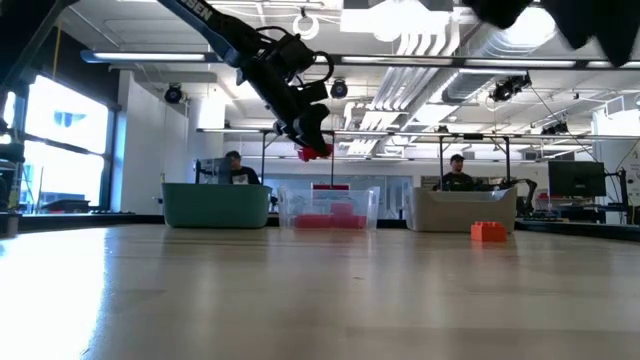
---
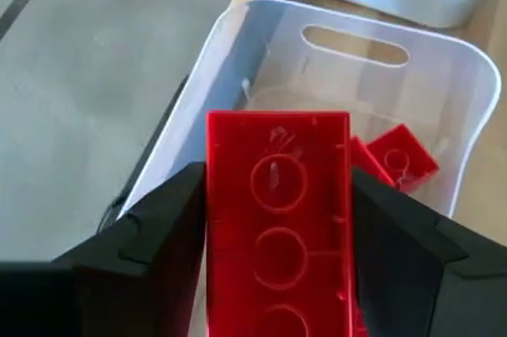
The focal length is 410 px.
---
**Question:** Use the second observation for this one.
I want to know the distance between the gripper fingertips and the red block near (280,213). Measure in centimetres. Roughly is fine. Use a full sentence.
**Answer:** The gap from the gripper tips to the red block near (280,213) is around 2 centimetres.

